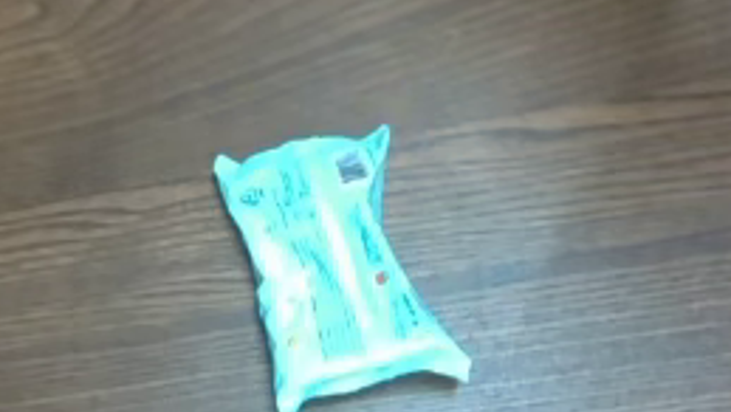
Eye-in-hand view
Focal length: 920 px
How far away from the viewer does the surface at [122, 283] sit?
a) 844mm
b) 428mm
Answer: b)
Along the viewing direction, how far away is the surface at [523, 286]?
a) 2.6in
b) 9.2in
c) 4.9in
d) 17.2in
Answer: d)
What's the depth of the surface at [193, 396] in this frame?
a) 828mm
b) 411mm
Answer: b)
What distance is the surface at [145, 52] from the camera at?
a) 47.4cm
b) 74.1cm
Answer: a)
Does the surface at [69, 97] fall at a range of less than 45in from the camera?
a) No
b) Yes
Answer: b)
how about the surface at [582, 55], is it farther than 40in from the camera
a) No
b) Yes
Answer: a)
